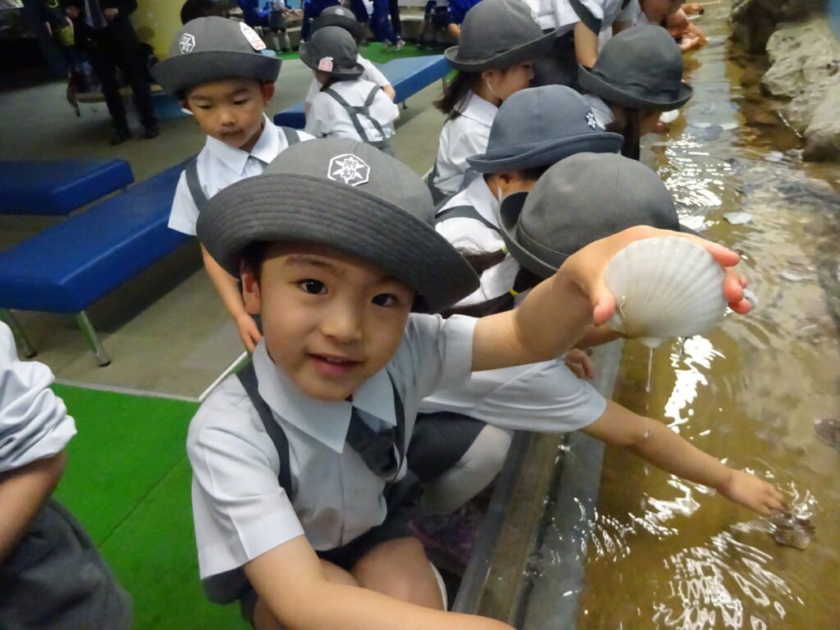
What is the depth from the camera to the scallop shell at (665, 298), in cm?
58.5
